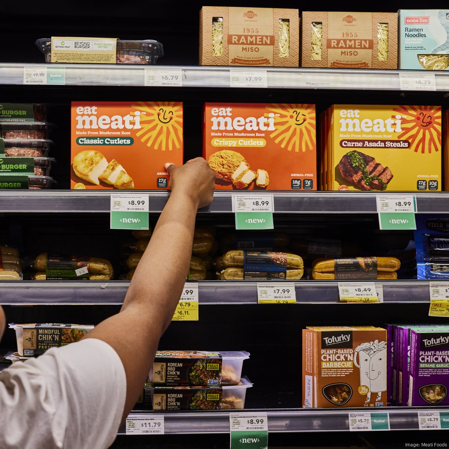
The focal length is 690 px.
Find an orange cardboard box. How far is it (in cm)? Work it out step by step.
Location: (261, 146)
Opposite edges: (204, 137), (316, 155)
Size in the image = √((316 - 204)² + (155 - 137)²) = 113 px
Physical size ≈ 19.2 cm
Depth = focal length × physical size / size in the image = 690 × 19.2 / 113 = 117.2 cm
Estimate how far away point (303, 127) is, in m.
1.17
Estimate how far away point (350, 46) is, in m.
1.17
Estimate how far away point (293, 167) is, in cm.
116.6
